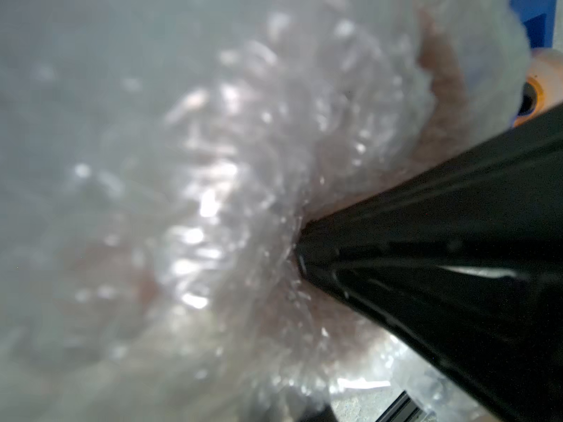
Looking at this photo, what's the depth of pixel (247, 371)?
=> The camera is 0.075 meters from pixel (247, 371).
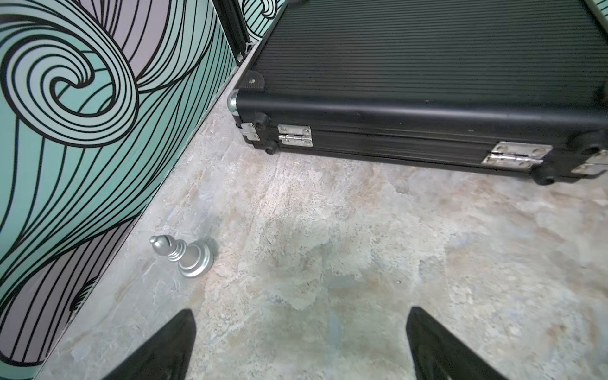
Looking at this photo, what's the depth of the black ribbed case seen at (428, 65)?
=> The camera is 0.174 meters from the black ribbed case seen at (428, 65).
